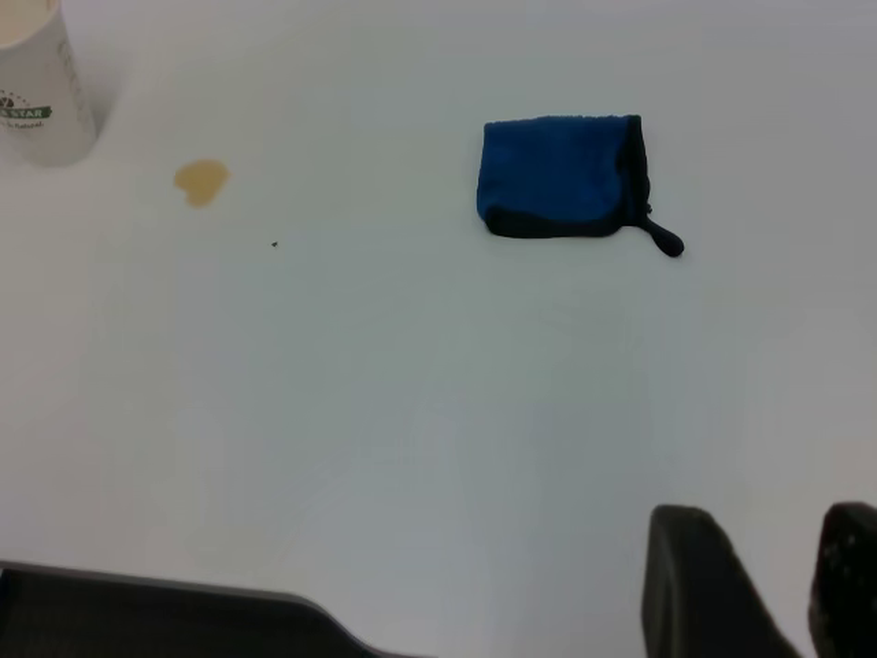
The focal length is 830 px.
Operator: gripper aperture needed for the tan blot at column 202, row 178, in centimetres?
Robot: 3.4 cm
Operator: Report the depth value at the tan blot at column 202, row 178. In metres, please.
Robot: 0.638 m
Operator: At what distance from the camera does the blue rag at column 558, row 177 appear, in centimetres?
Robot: 62.0 cm
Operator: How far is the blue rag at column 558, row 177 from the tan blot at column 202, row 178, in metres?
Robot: 0.269 m
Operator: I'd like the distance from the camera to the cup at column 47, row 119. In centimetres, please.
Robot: 60.6 cm
